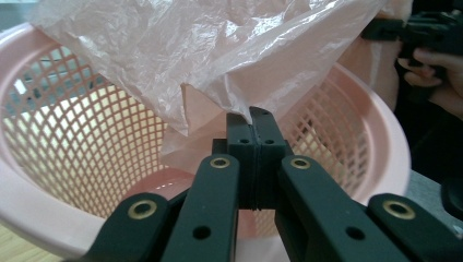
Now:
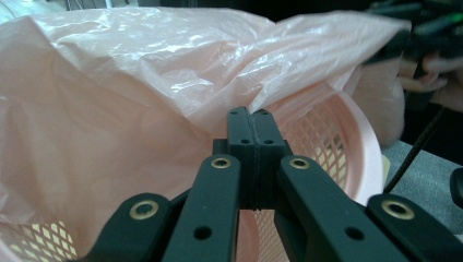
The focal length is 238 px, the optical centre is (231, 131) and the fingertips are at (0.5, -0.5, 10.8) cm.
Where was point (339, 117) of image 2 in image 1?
[349, 95]
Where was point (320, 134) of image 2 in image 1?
[329, 114]
